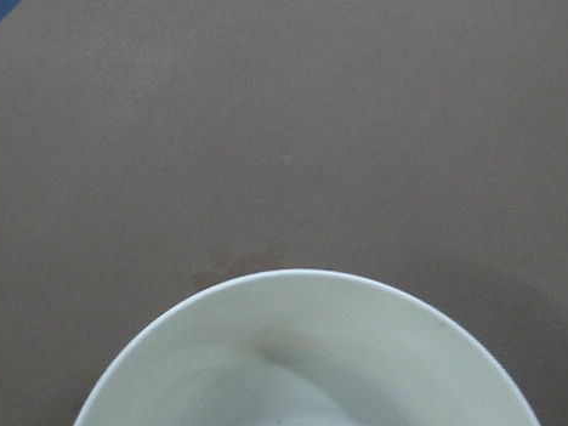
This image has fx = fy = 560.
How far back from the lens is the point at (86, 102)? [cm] 21.8 cm
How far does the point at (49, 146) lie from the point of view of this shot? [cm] 21.0 cm
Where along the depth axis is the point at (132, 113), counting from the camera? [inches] 8.6 in
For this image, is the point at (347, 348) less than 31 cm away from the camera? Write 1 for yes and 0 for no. 1
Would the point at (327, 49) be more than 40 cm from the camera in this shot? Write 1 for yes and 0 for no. 0
